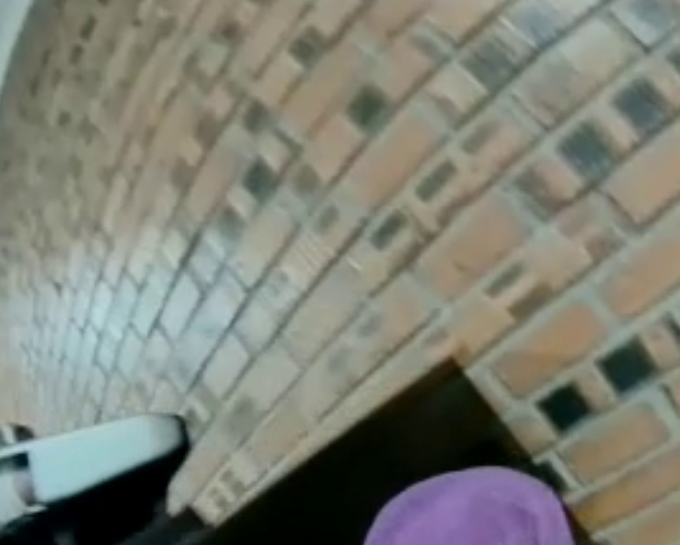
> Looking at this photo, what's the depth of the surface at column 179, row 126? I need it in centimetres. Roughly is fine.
58 cm.
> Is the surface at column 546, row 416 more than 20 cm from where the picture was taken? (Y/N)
Y.
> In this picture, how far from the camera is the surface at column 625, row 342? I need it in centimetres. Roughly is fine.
29 cm.
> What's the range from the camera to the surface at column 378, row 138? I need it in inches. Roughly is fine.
16 in.
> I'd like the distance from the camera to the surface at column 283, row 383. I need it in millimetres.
503 mm.
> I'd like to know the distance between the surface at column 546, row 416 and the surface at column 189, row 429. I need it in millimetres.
577 mm.
